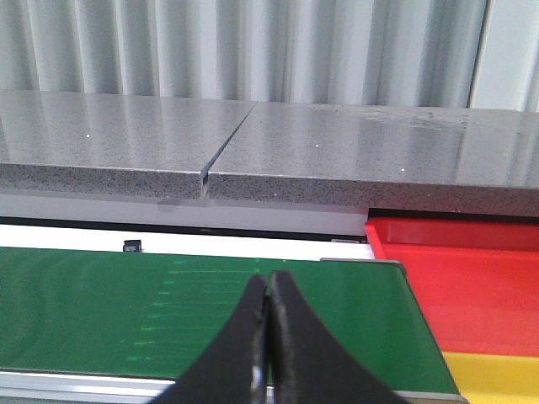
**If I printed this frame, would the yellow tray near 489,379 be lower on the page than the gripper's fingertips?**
Yes.

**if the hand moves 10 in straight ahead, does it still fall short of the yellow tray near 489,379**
No

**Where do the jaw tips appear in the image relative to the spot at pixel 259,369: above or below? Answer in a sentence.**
The jaw tips appear above the spot at pixel 259,369 in the image.

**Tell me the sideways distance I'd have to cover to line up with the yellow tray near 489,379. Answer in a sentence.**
The side-to-side move that centers the gripper on the yellow tray near 489,379 is 17.3 cm right.

